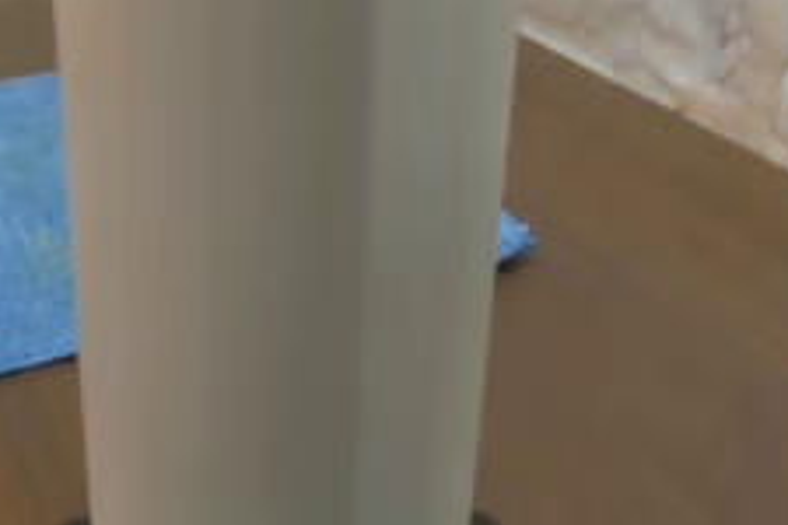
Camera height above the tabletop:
24.1 centimetres
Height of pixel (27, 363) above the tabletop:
0.0 centimetres
